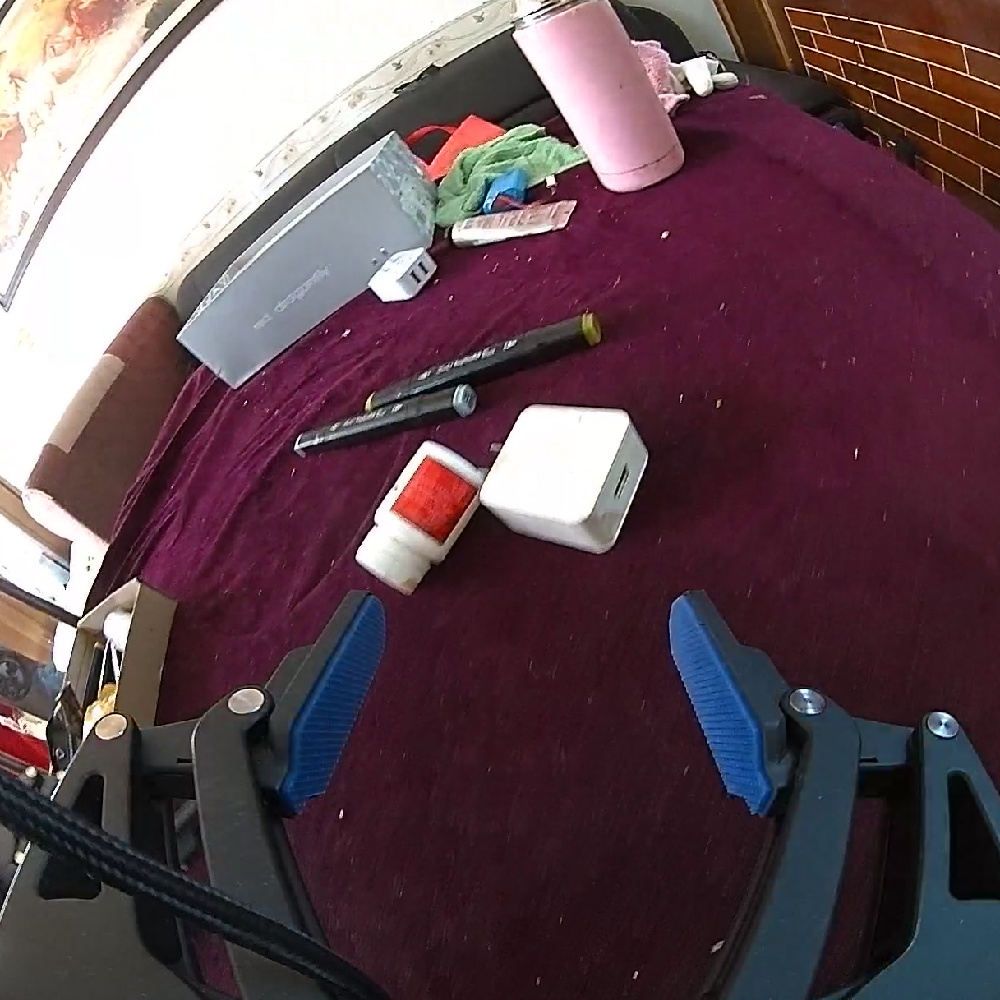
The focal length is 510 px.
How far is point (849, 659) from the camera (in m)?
0.113
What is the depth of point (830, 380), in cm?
16.2
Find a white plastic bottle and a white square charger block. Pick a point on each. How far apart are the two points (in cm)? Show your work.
White plastic bottle: pixel (424, 512), depth ≈ 19.3 cm
White square charger block: pixel (565, 475), depth ≈ 17.4 cm
Difference in the image plane ≈ 5.5 cm
Depth difference = 19.3 − 17.4 = 1.9 cm
Straight-line distance = √(difference in the image plane² + depth difference²) = √(5.5² + 1.9²) = 5.8 cm
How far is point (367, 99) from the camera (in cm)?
120.3
